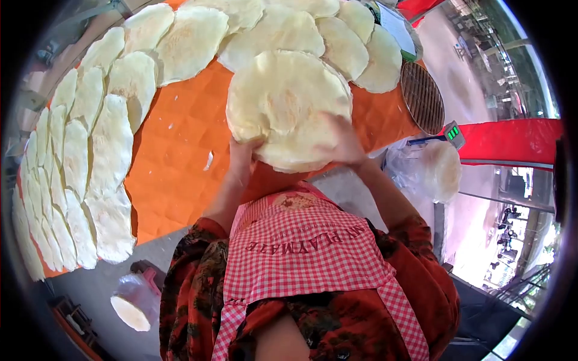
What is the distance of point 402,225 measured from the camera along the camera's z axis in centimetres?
35.2

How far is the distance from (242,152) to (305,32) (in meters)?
0.530

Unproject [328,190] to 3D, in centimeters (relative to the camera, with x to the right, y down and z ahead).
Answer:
(33.1, 6.7, 142.8)

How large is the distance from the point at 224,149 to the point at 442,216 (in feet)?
8.347

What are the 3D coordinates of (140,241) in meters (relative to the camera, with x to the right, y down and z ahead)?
(-0.509, 0.207, 0.473)

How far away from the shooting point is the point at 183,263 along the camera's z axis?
0.892 feet

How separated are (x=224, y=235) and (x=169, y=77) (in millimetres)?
526

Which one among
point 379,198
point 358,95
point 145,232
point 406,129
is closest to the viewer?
point 379,198

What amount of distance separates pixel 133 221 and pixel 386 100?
1.053 m

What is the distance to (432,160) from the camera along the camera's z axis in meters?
0.905

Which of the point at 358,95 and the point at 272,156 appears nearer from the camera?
the point at 272,156

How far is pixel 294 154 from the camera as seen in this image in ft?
1.525

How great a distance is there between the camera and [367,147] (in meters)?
0.629

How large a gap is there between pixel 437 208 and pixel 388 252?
7.817 feet

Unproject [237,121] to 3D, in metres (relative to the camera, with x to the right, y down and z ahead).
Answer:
(-0.125, -0.156, 0.450)

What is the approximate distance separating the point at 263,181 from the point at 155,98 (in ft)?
1.484

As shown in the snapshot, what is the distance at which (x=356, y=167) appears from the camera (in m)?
0.407

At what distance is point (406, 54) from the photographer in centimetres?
58.7

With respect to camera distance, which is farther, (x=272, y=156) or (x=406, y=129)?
(x=406, y=129)

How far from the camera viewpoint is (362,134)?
0.616m

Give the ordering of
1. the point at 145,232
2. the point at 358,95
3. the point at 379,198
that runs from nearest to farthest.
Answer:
the point at 379,198, the point at 145,232, the point at 358,95

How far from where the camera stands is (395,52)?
0.605 m

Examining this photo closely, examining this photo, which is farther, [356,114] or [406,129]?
[406,129]
